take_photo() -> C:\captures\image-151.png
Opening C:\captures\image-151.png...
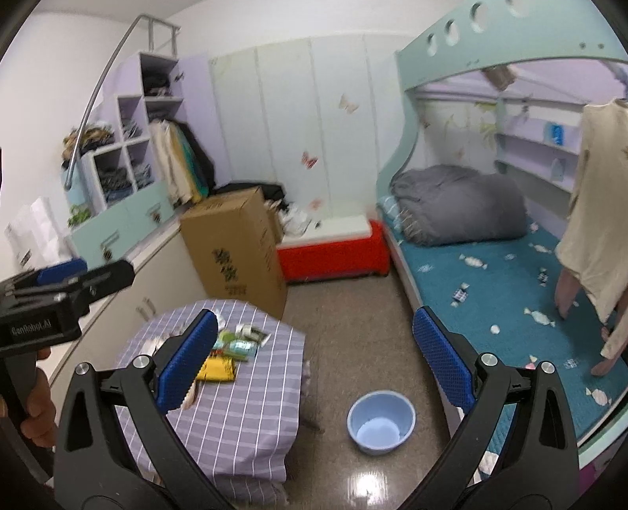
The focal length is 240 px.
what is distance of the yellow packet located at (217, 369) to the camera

0.46 metres.

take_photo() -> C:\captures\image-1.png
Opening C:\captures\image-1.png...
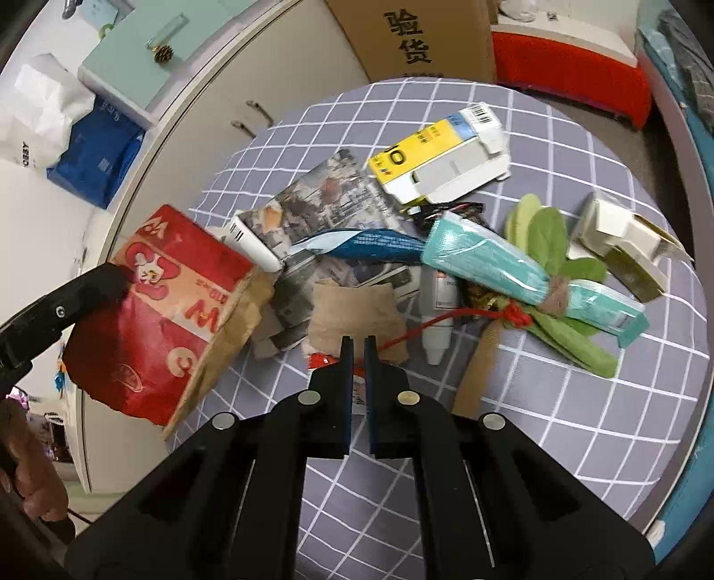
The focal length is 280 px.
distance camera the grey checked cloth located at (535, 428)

0.12 metres.

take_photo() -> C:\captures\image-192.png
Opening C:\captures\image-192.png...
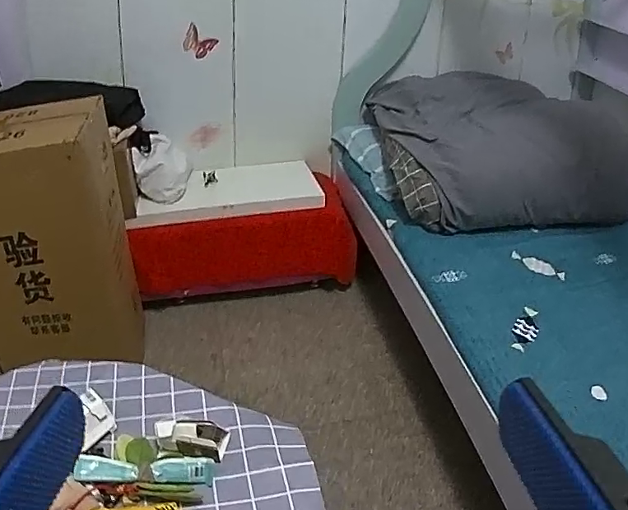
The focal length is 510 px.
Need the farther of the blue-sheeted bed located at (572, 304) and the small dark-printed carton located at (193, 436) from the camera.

The blue-sheeted bed.

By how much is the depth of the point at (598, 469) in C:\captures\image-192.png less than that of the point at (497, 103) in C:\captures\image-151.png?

1.21 metres.

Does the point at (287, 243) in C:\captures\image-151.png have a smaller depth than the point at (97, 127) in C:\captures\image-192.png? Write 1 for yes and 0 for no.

0

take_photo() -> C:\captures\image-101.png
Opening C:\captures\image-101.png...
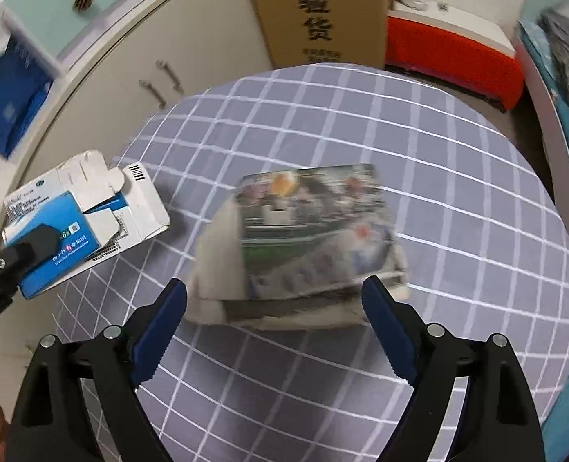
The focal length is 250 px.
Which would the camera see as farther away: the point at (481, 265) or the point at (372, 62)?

The point at (372, 62).

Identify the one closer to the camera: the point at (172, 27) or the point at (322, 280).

The point at (322, 280).

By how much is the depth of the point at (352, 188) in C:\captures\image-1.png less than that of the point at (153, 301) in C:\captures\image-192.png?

1.65 metres.

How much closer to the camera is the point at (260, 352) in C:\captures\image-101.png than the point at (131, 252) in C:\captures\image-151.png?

0.82 metres.

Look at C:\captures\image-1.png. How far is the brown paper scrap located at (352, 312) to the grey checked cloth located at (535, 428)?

0.14 metres.

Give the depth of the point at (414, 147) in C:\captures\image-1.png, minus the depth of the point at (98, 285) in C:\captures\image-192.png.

-1.08 metres.

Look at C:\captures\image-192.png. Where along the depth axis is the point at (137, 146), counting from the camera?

1.60 metres.

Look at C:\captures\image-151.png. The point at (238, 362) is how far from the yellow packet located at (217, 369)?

0.07 metres.

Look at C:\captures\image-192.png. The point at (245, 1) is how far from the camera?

1.58 metres.

